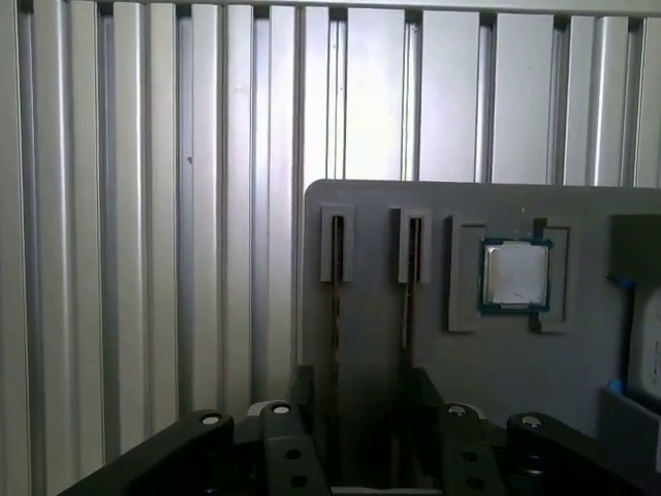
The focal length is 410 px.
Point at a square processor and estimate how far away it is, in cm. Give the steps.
Pixel: (514, 264)
Edges: (514, 312), (517, 240)
Size in pixels = √((517 - 514)² + (312 - 240)²) = 72 px
Actual size ≈ 3.6 cm
Depth = focal length · actual size / size in pixels = 410 · 3.6 / 72 = 20.5 cm
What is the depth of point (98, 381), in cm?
21.8
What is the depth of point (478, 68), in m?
0.212
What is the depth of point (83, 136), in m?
0.210
